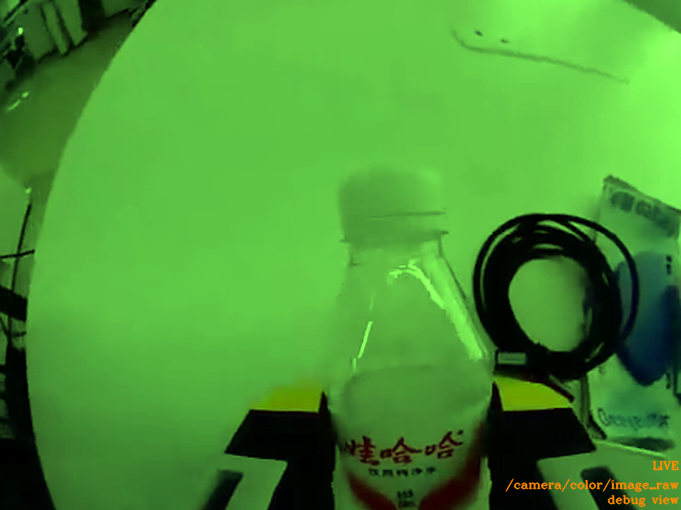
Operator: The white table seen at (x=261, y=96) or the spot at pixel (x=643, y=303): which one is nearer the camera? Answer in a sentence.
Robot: The spot at pixel (x=643, y=303) is closer to the camera.
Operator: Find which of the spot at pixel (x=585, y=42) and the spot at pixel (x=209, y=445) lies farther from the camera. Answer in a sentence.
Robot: The spot at pixel (x=585, y=42) sits farther back.
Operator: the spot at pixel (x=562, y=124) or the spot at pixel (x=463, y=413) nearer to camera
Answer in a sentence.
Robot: The spot at pixel (x=463, y=413) sits closer.
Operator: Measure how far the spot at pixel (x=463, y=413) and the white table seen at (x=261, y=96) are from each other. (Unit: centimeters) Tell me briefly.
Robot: Roughly 27.1 centimetres.
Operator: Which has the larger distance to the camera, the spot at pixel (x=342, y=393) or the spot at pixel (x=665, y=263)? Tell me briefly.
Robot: The spot at pixel (x=665, y=263), by depth.
